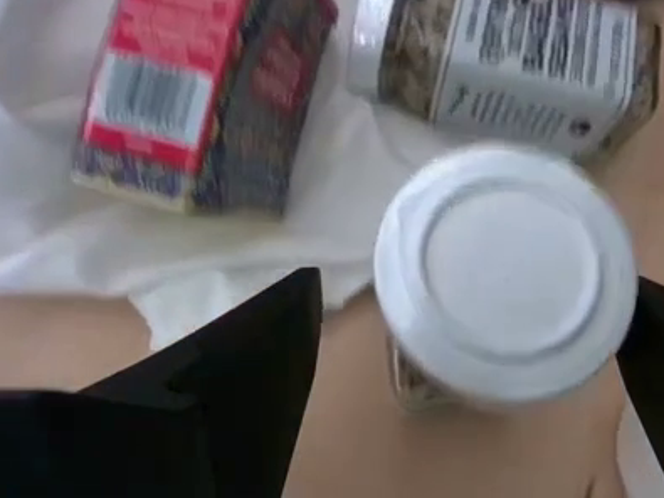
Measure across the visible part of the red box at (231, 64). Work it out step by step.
True size ≈ 6.8 cm
Endpoints: (106, 30), (313, 87)
Apparent size = sqrt((313 - 106)^2 + (87 - 30)^2) = 215 px
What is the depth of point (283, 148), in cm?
18.2
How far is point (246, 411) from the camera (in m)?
0.070
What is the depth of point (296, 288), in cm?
9.4
